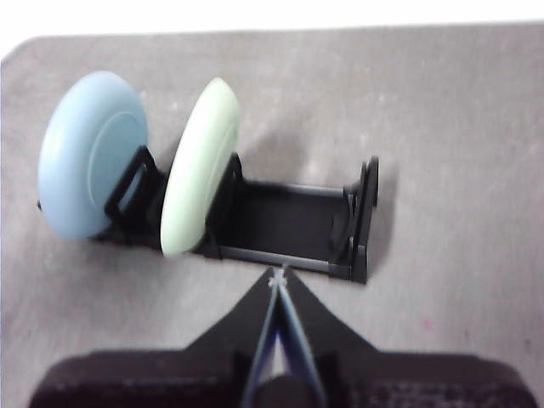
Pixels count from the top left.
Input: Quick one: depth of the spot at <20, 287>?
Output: Roughly 503 mm.
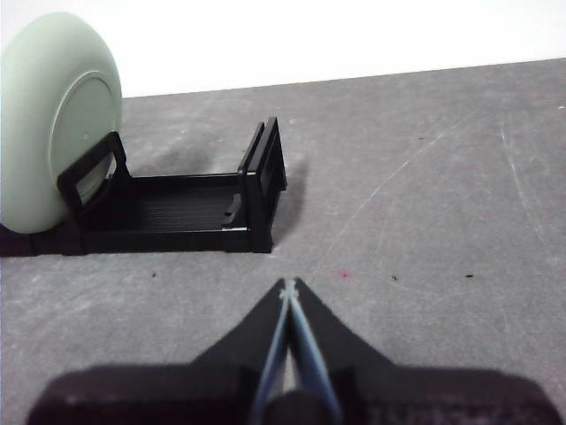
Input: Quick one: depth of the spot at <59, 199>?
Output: Roughly 346 mm.
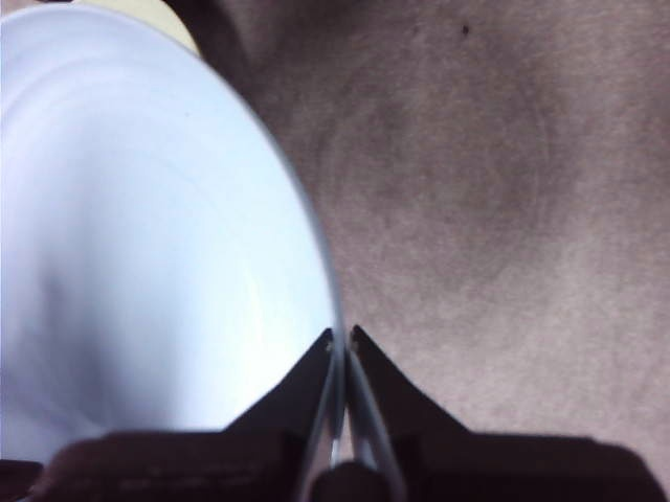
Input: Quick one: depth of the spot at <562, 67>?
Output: Roughly 200 mm.
